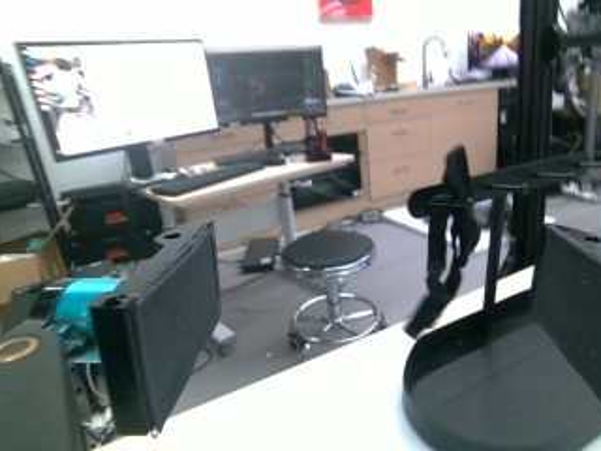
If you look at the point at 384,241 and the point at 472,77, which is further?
the point at 472,77

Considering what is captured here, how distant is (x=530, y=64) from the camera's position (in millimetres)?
1237

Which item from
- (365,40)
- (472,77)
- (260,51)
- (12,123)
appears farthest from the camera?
(472,77)

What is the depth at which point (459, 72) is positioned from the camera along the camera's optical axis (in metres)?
3.546

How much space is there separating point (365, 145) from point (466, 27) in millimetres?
1663

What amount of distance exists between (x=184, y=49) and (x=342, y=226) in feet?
5.224

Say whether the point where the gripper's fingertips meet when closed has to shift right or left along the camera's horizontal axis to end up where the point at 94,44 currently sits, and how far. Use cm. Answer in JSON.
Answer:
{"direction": "left", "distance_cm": 69.4}

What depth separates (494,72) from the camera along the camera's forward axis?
345.0 cm

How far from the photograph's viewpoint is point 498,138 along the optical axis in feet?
11.179

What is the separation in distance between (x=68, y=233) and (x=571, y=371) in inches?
105.01

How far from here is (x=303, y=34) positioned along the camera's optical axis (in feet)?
9.793

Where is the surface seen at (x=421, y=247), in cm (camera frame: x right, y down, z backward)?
(70.9, 12.6, -233.3)

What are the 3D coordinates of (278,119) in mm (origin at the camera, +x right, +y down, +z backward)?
(-94, -484, -1874)

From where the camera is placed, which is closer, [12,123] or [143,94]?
[143,94]

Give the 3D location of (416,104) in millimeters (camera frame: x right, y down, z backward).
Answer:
(867, -907, -2987)

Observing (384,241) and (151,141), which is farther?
(384,241)

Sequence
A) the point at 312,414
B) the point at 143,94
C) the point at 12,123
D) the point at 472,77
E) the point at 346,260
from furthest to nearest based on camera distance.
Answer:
1. the point at 472,77
2. the point at 12,123
3. the point at 143,94
4. the point at 346,260
5. the point at 312,414

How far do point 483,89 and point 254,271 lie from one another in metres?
2.416

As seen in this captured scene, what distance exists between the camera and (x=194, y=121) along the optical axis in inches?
65.58

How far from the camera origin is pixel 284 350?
1.560 metres

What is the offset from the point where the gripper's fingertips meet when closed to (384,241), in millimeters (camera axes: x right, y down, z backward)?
(500, 91, -2377)

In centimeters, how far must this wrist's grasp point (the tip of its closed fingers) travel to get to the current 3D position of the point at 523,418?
32.3

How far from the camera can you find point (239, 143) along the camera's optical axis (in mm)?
2496

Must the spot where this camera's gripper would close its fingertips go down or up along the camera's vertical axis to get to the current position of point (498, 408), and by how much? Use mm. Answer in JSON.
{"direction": "down", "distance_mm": 156}

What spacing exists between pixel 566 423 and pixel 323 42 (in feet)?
10.307

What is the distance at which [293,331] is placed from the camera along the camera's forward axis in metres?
1.549

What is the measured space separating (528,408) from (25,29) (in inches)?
118.20
